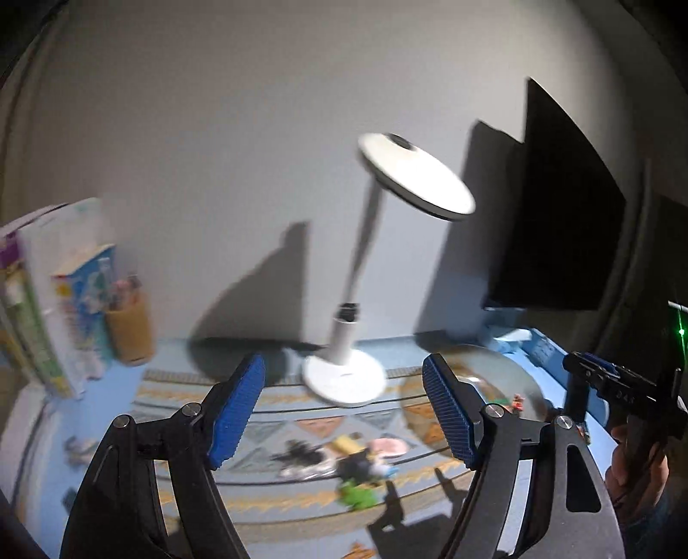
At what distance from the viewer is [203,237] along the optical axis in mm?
408

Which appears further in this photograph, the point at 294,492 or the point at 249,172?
the point at 249,172

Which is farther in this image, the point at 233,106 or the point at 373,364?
the point at 373,364

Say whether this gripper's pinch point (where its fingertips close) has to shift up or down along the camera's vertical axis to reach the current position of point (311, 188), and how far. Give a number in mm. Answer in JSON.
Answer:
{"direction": "up", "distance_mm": 203}

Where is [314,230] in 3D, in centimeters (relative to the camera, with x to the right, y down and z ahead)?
(-4.7, -10.0, 45.7)

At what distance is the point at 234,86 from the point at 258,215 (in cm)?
23.5

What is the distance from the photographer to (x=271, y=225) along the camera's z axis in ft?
1.422

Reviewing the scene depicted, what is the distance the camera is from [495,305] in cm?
51.9

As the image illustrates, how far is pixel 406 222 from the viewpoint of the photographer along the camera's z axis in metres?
0.495

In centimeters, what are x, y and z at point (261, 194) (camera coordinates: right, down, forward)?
(-13.2, -15.5, 40.6)

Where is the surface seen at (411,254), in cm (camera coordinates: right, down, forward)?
(14.5, -6.8, 52.8)

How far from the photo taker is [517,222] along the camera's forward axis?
44.0cm

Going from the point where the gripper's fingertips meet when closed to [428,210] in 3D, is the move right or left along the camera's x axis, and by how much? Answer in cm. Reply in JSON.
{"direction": "right", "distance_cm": 8.8}

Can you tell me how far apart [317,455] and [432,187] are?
37.4 cm

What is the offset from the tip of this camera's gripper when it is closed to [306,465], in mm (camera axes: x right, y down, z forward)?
(-47, 208, 171)

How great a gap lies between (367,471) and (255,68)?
62.3cm

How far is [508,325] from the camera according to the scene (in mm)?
736

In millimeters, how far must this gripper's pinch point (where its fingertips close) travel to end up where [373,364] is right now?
408

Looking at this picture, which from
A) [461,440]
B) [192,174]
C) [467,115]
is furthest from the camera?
[467,115]

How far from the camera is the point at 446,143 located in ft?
1.453

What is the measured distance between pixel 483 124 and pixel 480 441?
0.618m

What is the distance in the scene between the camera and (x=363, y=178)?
0.438 metres

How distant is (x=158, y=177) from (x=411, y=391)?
0.608 meters

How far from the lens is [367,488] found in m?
0.280

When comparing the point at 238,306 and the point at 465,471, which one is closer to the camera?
the point at 465,471

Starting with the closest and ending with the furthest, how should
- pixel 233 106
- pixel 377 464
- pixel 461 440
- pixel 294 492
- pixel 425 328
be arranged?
pixel 461 440 → pixel 294 492 → pixel 377 464 → pixel 233 106 → pixel 425 328

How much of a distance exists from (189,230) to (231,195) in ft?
0.317
